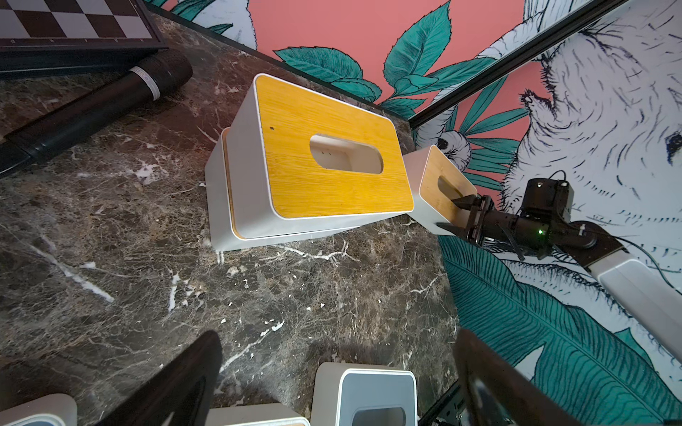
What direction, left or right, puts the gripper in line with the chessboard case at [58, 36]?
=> left
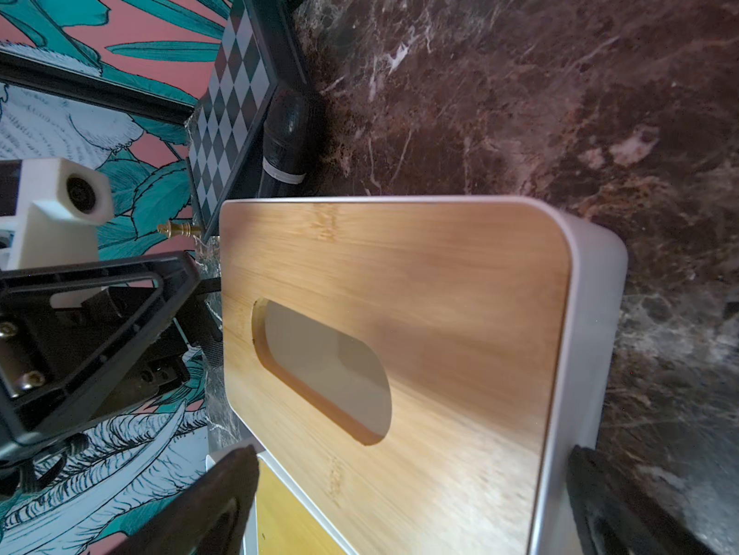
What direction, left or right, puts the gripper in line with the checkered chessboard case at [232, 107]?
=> left
